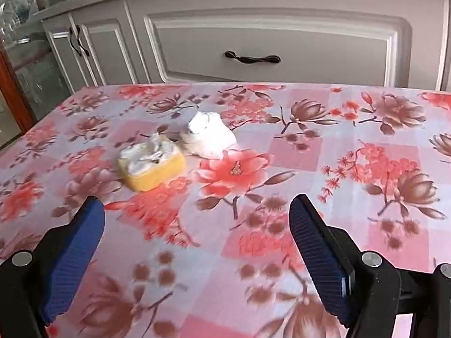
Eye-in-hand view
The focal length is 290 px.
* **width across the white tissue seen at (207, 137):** 48 mm
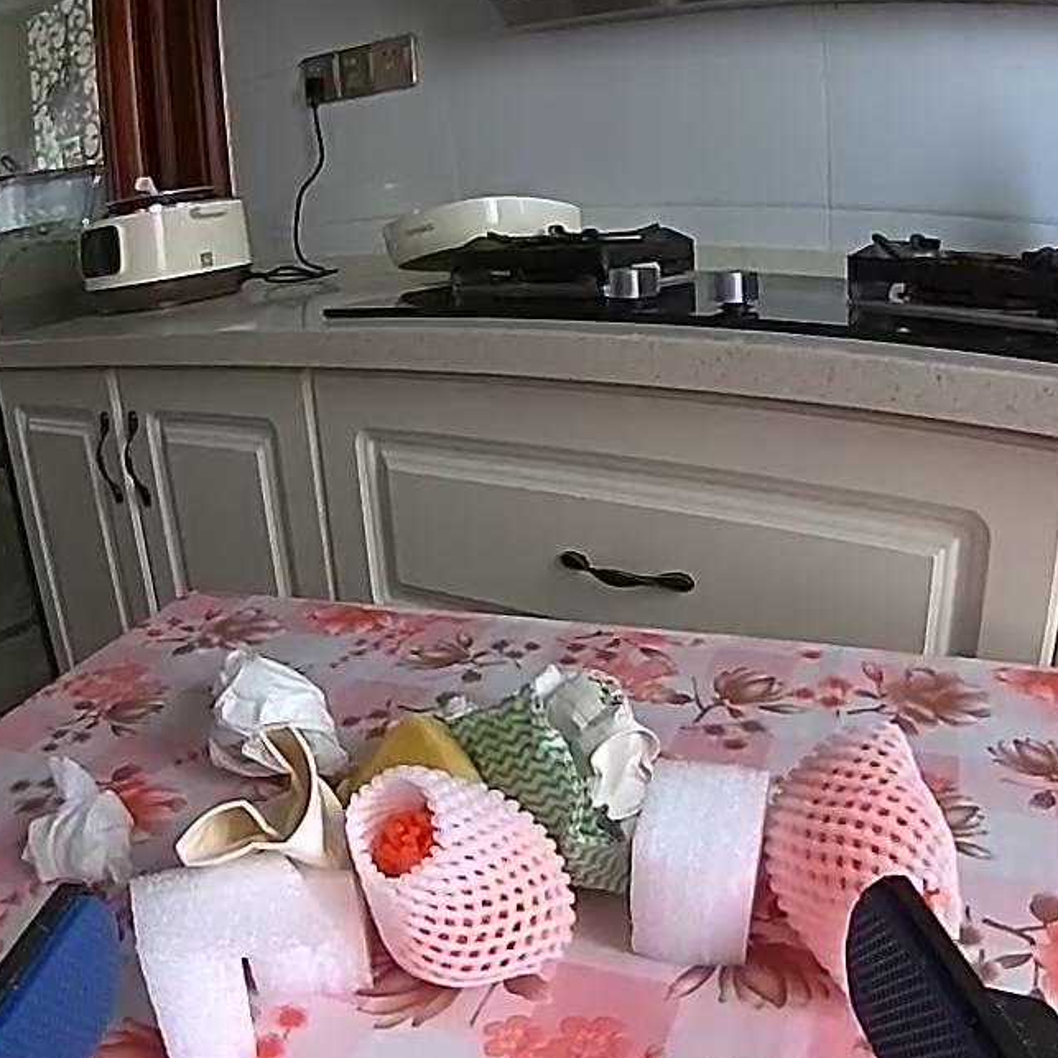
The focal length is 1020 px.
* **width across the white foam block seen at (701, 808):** 51 mm
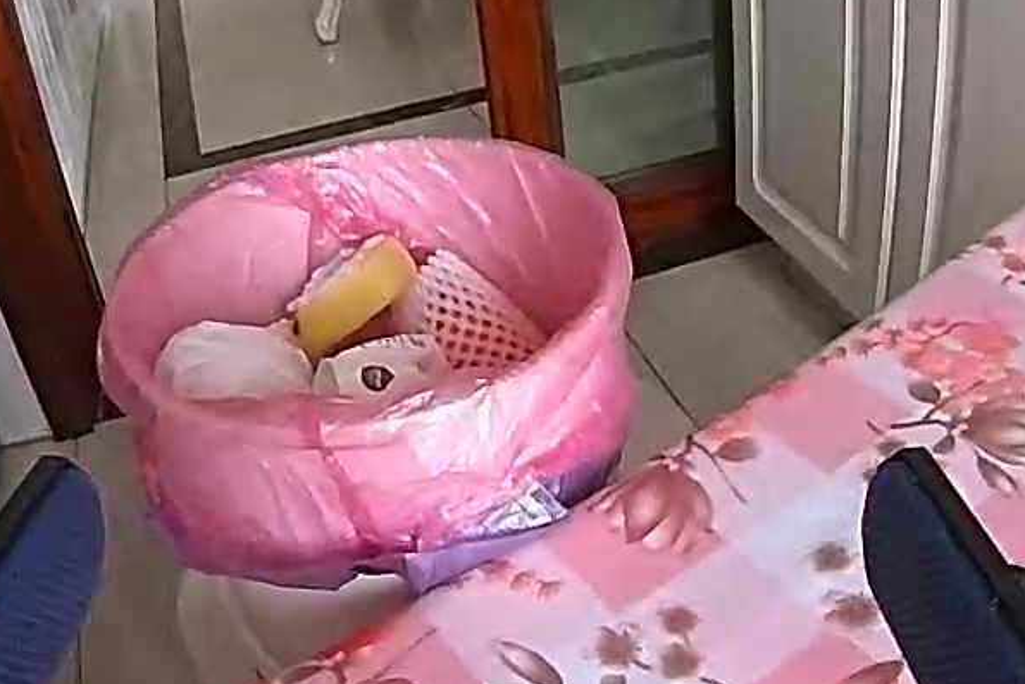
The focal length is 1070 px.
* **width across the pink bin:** 212 mm
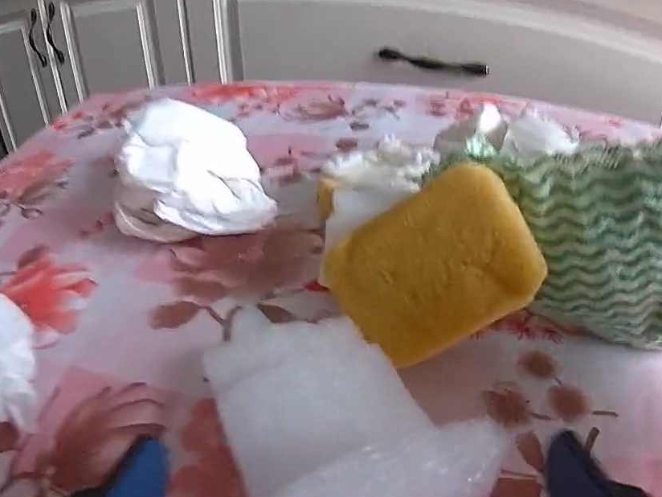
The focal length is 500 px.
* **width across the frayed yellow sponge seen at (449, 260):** 63 mm
